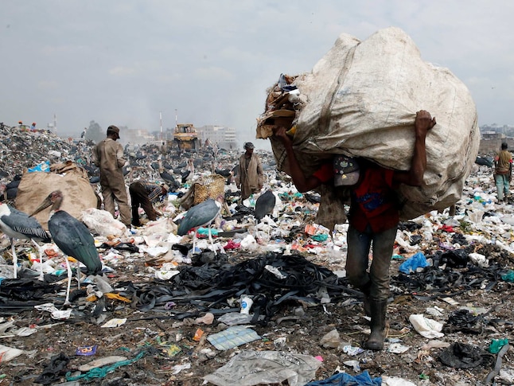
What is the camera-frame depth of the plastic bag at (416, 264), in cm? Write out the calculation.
Opposite edges: (399, 271), (425, 256)
Real span parallel to the image plane ≈ 35.9 cm
Apparent span = √((425 − 399)² + (271 − 256)²) = 30 px
Focal length ≈ 420 px
Depth = focal length × real span ÷ apparent span = 420 × 35.9 ÷ 30 = 502.6 cm
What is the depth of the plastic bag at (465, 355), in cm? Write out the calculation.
Opposite edges: (439, 352), (491, 364)
Real span parallel to the image plane ≈ 36.4 cm
Apparent span = √((491 − 439)² + (364 − 352)²) = 53 px
Depth = focal length × real span ÷ apparent span = 420 × 36.4 ÷ 53 = 288.5 cm
